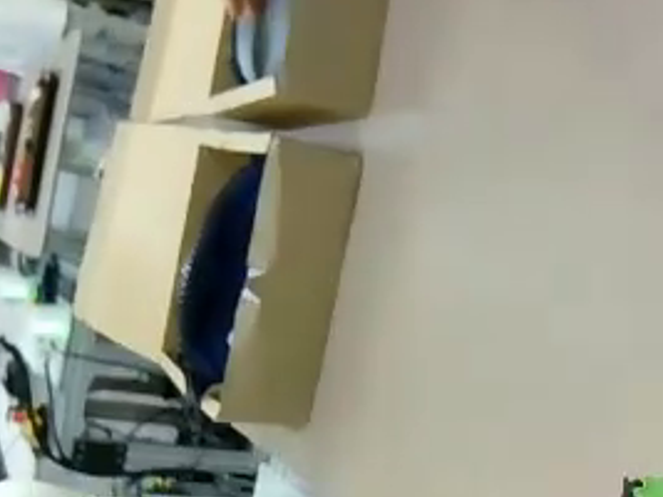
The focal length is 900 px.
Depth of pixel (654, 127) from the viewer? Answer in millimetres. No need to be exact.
473 millimetres.
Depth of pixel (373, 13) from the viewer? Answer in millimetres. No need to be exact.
753 millimetres.
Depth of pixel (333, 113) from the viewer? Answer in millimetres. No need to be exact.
760 millimetres.
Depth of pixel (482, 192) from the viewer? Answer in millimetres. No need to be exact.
605 millimetres.
